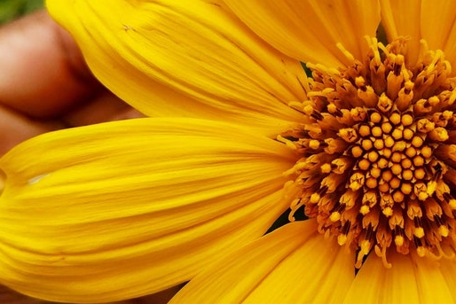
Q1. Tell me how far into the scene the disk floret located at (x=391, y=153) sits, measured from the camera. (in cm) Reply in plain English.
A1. The camera sees the disk floret located at (x=391, y=153) at a depth of 12.4 cm.

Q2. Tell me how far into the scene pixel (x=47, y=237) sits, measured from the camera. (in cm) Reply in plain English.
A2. The camera sees pixel (x=47, y=237) at a depth of 11.3 cm.

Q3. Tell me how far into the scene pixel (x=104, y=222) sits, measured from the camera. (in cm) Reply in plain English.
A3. The camera sees pixel (x=104, y=222) at a depth of 11.5 cm.

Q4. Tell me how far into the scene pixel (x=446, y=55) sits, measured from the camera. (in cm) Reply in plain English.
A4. The camera sees pixel (x=446, y=55) at a depth of 12.4 cm.

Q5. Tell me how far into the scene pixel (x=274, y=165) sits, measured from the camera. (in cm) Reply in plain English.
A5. The camera sees pixel (x=274, y=165) at a depth of 12.6 cm.

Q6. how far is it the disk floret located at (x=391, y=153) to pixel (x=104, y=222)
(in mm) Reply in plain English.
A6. The direct distance between the disk floret located at (x=391, y=153) and pixel (x=104, y=222) works out to 42 mm.

